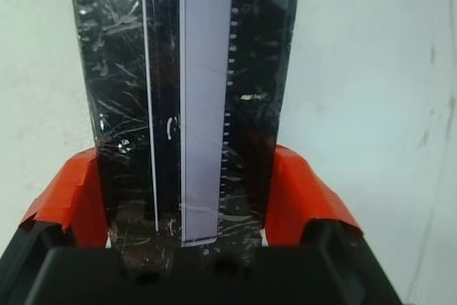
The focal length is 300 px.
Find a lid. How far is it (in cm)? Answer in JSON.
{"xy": [186, 81], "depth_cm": 9.0}
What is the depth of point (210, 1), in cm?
8.2
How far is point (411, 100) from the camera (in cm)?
20.6
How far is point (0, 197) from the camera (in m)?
0.141
